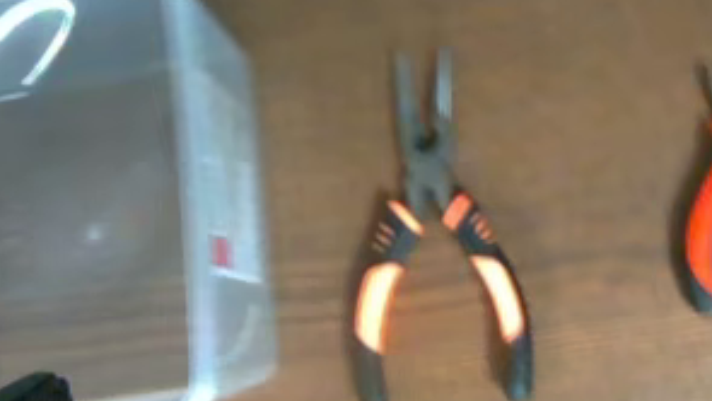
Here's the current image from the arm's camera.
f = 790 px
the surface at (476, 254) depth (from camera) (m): 0.341
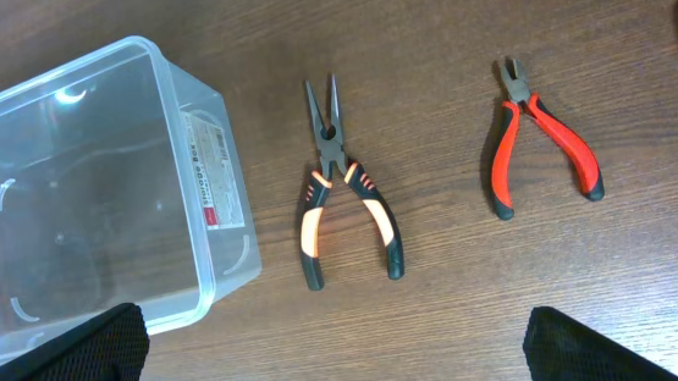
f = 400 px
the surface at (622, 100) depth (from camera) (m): 0.268
